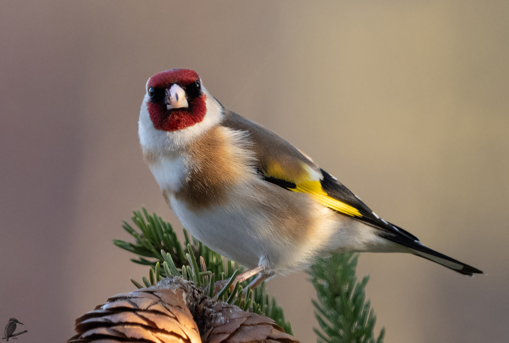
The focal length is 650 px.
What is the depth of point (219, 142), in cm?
20.5
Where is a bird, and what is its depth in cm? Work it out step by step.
Position in the image: (255, 188)
Edges: (140, 117), (481, 272)
Apparent size = √((481 - 140)² + (272 - 117)²) = 375 px
True size ≈ 12.0 cm
Depth = focal length × true size / apparent size = 650 × 12.0 / 375 = 20.8 cm
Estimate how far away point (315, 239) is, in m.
0.214
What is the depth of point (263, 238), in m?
0.201
